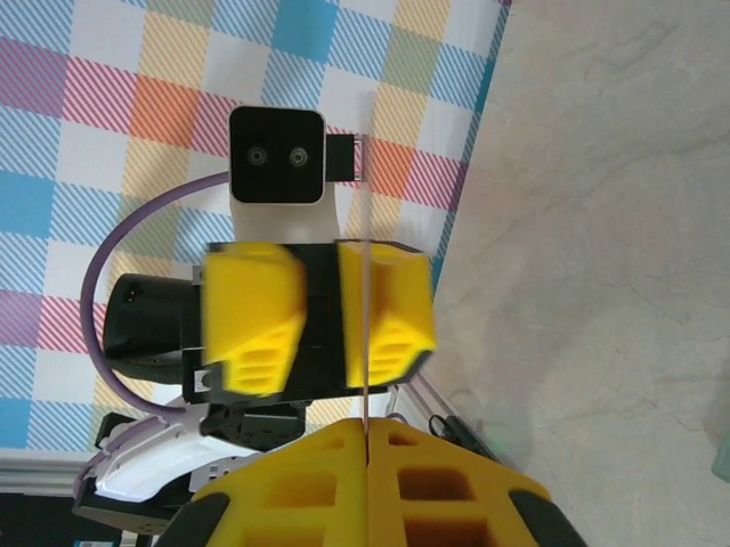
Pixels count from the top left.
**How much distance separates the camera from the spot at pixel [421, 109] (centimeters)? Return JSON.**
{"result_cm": 75.5}

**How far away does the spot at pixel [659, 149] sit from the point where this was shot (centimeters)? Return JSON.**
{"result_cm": 38.5}

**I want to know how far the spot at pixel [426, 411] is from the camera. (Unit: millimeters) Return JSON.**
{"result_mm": 707}

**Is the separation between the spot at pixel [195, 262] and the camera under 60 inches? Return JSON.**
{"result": true}

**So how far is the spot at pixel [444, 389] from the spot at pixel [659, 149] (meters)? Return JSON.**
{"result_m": 0.417}

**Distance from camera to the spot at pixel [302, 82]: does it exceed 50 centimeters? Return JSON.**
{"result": true}

